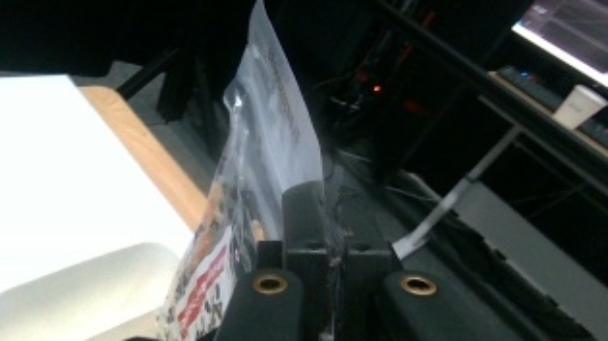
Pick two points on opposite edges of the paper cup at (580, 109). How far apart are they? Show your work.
True size ≈ 7.0 cm
Endpoints: (565, 98), (590, 117)
Apparent size = sqrt((590 - 565)^2 + (117 - 98)^2) = 31 px
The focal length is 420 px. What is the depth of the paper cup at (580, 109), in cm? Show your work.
Depth = focal length * true size / apparent size = 420 * 7.0 / 31 = 94.8 cm
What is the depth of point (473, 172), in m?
1.494
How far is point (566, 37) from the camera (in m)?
1.218
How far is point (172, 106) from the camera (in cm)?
161.0
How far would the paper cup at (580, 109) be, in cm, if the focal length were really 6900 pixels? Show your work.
Depth = focal length * true size / apparent size = 6900 * 7.0 / 31 = 1558.1 cm
